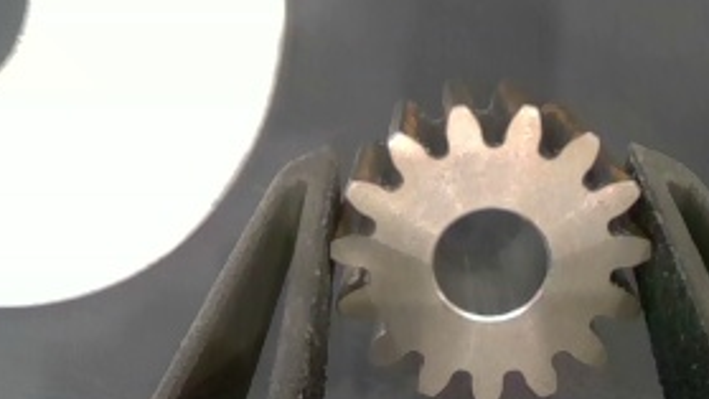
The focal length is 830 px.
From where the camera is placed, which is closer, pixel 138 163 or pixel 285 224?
pixel 285 224

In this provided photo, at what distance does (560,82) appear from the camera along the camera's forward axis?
0.572ft

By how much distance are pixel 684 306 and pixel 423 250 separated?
33mm

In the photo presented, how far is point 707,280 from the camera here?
0.293 feet

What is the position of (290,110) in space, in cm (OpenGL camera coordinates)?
(-1.4, 1.9, -18.1)

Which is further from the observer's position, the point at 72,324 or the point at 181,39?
the point at 72,324

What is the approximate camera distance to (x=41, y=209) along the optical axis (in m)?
0.184

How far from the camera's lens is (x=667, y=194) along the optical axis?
10.2 centimetres

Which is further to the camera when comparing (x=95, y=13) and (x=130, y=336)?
(x=130, y=336)

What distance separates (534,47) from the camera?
174 millimetres

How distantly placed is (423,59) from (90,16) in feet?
0.229

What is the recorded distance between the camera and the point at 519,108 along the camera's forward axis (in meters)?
0.103

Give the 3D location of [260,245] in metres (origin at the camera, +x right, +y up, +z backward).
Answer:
(-0.011, -0.005, -0.097)

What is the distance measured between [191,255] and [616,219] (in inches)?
4.33

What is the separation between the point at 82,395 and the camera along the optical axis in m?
0.200

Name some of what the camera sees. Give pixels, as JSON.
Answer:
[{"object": "silvery planetary gear", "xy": [486, 257]}]

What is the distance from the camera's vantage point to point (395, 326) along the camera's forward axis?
10.8 cm

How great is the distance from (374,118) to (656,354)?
0.094 metres
